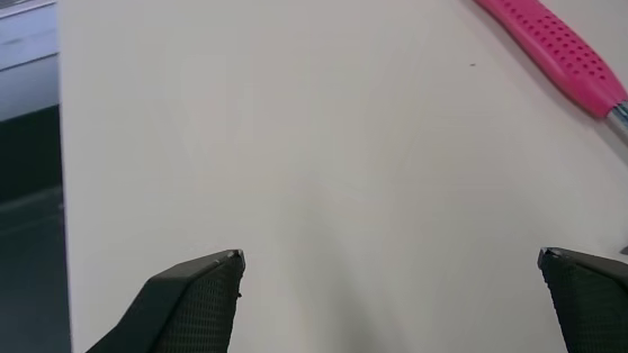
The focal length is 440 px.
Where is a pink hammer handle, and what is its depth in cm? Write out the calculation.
Pixel: (566, 59)
Edges: (531, 56), (564, 23)
Apparent size = sqrt((564 - 531)^2 + (56 - 23)^2) = 47 px
True size ≈ 2.1 cm
Depth = focal length * true size / apparent size = 440 * 2.1 / 47 = 19.7 cm
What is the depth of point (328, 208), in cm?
18.9
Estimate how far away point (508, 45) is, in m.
0.214
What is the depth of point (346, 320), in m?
0.168
